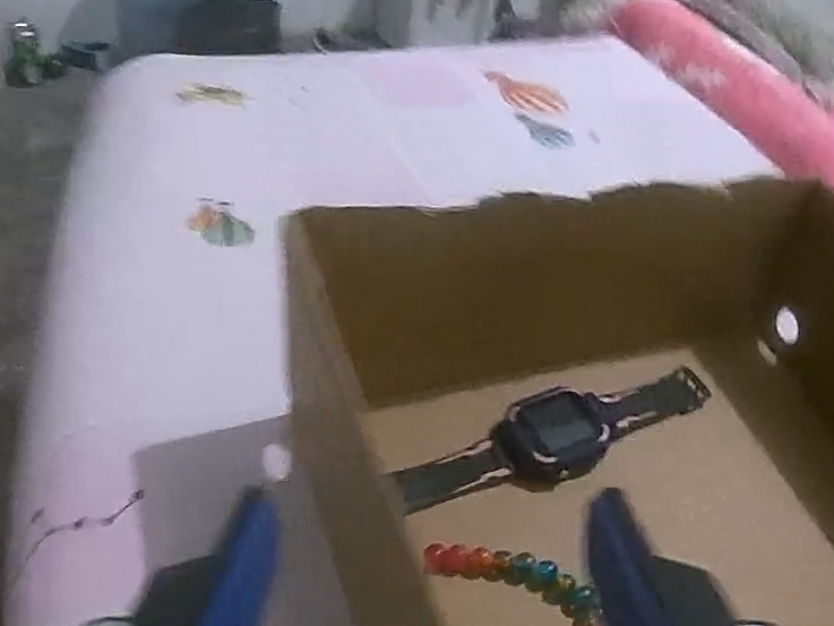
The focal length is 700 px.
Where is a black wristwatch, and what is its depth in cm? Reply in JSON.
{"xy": [550, 437], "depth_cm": 30.1}
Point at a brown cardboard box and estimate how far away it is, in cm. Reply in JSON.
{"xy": [424, 319], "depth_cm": 29.5}
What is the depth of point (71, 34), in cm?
155.5
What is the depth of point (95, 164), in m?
0.448
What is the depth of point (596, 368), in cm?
35.2
